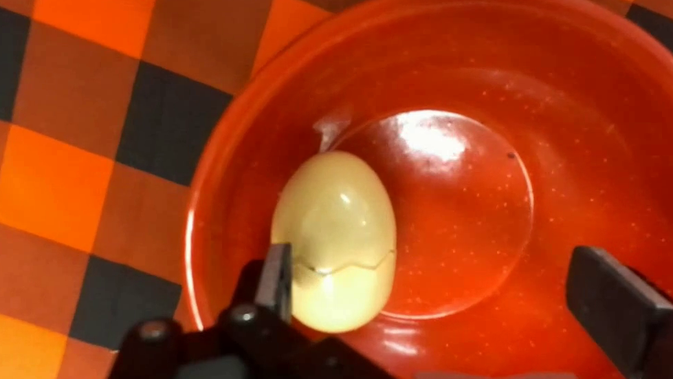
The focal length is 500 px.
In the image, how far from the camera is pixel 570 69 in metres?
0.154

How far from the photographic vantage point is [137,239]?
214 mm

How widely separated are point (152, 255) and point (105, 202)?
0.029 metres

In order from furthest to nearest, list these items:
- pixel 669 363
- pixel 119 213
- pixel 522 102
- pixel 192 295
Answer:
pixel 119 213 → pixel 522 102 → pixel 192 295 → pixel 669 363

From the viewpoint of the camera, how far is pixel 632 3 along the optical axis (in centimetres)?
18.5

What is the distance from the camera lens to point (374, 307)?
0.174 metres

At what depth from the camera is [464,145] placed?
0.647 ft

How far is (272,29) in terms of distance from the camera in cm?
19.0

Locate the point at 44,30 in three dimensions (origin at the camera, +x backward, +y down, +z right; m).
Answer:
(-0.191, -0.060, -0.110)

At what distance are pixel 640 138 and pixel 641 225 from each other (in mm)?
33

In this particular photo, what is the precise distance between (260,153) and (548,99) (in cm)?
9.9

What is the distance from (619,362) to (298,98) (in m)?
0.117

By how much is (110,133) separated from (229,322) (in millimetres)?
123

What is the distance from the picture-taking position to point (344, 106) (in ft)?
0.594

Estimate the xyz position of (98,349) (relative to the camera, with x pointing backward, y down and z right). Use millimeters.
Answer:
(-228, 73, -109)

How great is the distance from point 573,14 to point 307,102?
0.079m

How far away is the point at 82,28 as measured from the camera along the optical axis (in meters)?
0.191

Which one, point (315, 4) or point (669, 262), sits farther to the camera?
point (315, 4)

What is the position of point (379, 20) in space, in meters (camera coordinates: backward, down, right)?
(-0.135, -0.045, 0.011)

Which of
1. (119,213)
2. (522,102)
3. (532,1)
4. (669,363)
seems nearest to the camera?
(669,363)

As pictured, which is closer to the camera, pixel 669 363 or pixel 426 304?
pixel 669 363

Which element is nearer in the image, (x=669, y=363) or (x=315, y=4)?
(x=669, y=363)

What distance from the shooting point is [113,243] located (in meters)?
0.214
